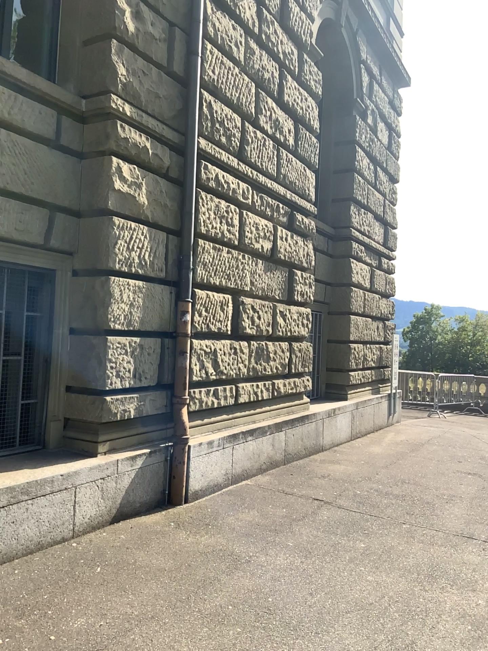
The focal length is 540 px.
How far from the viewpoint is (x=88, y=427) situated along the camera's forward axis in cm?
459

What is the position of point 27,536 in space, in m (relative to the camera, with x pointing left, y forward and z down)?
(1.49, 3.78, 1.51)

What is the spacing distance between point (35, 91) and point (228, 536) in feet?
12.7

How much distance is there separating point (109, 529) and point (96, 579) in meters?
0.93

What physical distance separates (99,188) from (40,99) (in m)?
0.82

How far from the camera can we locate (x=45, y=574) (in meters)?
3.44

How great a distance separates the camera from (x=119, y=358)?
4.76m

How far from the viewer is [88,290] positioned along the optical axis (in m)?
4.68

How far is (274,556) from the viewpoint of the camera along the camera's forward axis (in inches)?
159

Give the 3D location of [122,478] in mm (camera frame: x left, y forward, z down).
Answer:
(1009, 4535, 1331)

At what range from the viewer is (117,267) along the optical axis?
4734 mm

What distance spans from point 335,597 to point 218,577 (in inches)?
30.4

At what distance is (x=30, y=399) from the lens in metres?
4.51

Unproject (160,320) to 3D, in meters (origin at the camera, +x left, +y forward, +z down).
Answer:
(0.76, 5.00, 0.02)

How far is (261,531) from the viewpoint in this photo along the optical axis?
4516mm

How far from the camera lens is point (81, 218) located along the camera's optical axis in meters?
4.67

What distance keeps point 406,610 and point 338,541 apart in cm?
113
